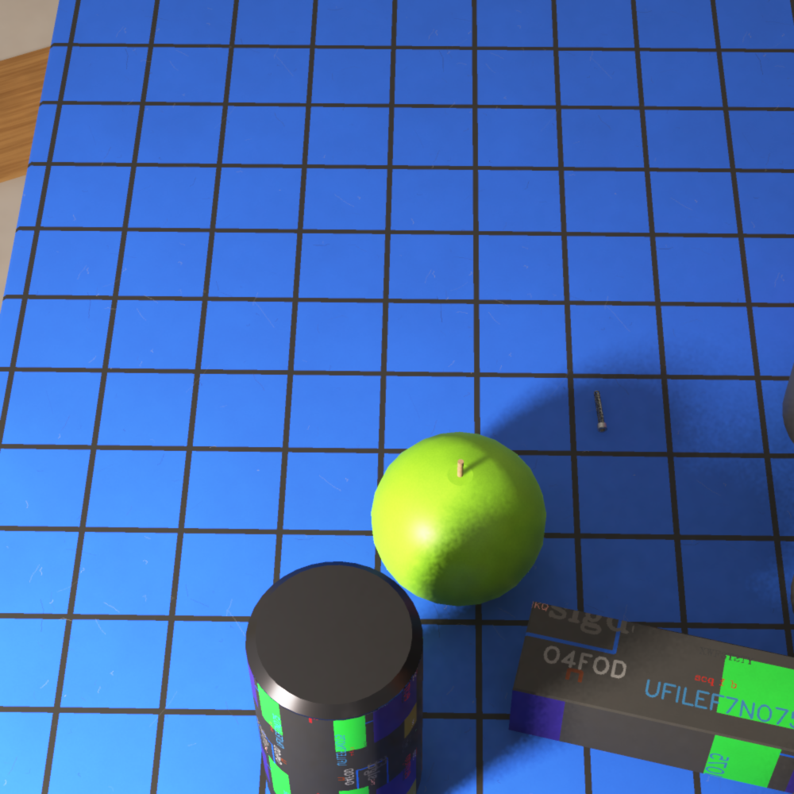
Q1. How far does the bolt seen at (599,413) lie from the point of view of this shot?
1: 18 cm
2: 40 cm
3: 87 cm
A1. 3: 87 cm

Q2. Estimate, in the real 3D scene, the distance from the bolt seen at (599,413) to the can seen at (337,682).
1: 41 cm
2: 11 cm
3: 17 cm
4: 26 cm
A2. 4: 26 cm

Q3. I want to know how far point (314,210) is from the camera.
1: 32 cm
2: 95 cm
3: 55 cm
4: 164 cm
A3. 2: 95 cm

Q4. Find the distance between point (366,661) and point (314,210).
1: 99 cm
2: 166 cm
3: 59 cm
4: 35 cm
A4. 4: 35 cm

